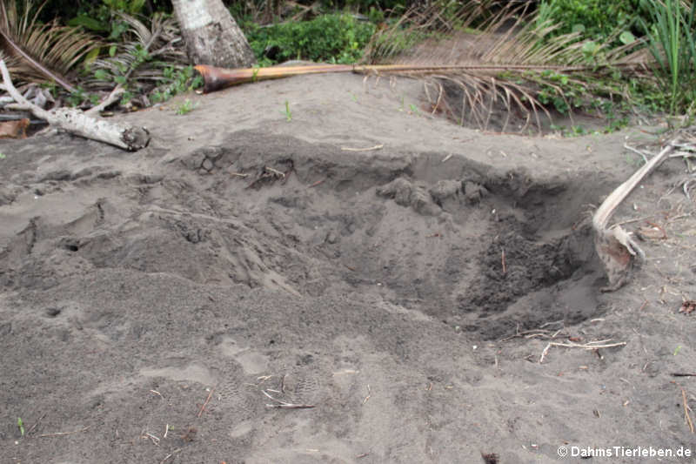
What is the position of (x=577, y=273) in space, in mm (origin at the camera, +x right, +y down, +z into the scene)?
(1215, 221, 2996)

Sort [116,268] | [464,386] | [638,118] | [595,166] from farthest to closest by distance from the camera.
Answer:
1. [638,118]
2. [595,166]
3. [116,268]
4. [464,386]

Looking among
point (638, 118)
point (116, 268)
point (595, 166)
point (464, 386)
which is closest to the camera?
point (464, 386)

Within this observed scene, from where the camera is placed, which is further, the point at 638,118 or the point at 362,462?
the point at 638,118

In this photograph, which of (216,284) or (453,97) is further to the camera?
(453,97)

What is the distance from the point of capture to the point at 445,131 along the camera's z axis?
4.38m

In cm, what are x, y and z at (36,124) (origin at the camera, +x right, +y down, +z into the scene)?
(-291, -101, 527)

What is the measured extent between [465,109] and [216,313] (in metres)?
3.76

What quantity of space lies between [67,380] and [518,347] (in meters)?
1.78

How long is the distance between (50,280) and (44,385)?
0.77m

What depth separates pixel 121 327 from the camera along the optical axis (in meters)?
2.31

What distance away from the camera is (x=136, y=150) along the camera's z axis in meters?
4.13

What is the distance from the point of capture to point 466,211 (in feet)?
12.0

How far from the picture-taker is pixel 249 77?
5430 millimetres

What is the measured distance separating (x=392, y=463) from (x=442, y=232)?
195 cm

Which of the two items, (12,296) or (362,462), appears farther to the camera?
(12,296)

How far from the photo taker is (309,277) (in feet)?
10.3

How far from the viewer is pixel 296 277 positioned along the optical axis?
312 centimetres

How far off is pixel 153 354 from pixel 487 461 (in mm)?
1279

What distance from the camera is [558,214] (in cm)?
353

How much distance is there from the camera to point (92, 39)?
6.23m

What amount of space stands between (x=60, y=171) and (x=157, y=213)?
1.22 metres

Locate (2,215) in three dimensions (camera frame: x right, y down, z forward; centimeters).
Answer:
(-193, -9, 315)
